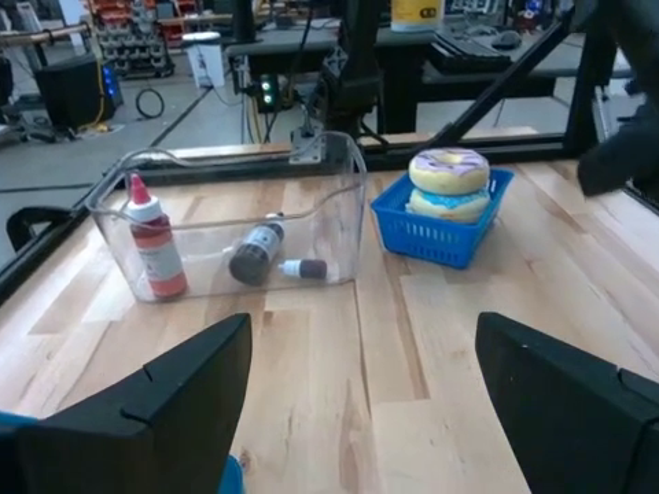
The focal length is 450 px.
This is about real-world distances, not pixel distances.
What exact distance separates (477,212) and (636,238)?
19.1 centimetres

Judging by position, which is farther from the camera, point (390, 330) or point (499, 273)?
point (499, 273)

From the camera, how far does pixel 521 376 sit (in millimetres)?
87

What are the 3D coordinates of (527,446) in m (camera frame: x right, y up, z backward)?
(0.038, -0.038, -0.085)

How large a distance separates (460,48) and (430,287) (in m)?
0.765

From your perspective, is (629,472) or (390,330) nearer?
(629,472)

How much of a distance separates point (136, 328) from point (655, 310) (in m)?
0.457

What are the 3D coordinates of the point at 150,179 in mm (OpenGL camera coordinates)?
(-275, 104, -680)

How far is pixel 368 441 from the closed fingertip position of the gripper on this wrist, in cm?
21.0

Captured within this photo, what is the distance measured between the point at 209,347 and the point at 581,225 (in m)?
0.531

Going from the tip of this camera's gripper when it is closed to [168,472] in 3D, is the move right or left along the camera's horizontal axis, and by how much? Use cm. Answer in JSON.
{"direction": "left", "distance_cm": 3.2}

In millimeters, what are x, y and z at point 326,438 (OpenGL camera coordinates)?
(-2, -127, -294)

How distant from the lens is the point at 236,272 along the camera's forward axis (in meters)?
0.424

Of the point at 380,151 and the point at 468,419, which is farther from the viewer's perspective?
the point at 380,151

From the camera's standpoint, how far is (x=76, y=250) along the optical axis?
53.0cm

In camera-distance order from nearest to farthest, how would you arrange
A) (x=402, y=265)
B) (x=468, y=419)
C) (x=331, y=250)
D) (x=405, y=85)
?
(x=468, y=419) < (x=331, y=250) < (x=402, y=265) < (x=405, y=85)

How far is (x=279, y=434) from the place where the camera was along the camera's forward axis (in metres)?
0.298

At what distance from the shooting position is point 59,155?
3.531m

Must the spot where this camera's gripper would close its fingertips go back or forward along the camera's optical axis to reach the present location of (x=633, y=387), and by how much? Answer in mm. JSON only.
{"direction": "back", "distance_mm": 42}

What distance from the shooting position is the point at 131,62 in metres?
4.917

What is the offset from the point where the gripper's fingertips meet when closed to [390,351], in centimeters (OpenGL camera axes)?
(4.0, -6.4, -24.8)

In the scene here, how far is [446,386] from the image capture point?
32.5 centimetres

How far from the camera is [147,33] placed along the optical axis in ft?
16.148

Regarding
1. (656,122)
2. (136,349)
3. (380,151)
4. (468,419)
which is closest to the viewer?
(656,122)

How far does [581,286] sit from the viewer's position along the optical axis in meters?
0.416

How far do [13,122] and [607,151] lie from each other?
4.733 meters

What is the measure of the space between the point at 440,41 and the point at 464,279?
2.682 ft
